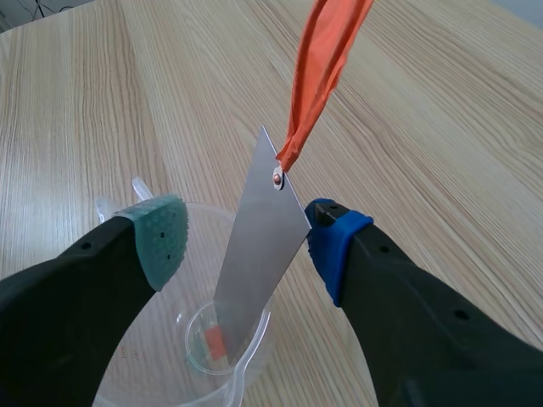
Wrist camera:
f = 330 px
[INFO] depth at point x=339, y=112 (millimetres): 315
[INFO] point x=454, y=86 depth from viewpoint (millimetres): 313
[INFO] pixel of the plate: x=259, y=246
